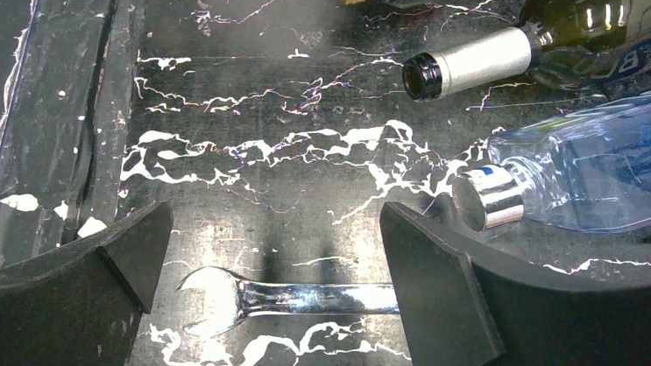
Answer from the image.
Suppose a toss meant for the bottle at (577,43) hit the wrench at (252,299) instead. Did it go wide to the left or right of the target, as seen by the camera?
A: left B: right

A

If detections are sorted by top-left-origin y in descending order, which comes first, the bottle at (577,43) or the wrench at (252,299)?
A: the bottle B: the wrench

B

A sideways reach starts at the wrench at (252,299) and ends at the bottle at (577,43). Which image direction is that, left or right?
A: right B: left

A

